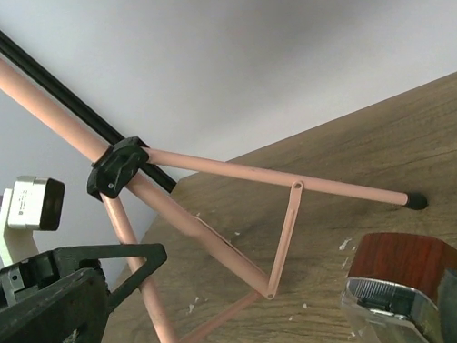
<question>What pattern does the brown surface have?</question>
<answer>It has a wood grain pattern of darker streaks.</answer>
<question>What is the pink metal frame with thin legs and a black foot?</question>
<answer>It looks like a folding tripod stand.</answer>
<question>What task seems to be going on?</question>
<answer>Possibly handling a tripod stand, but it's unclear</answer>
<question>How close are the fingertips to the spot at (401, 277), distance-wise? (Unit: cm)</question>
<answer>6.8 centimetres</answer>
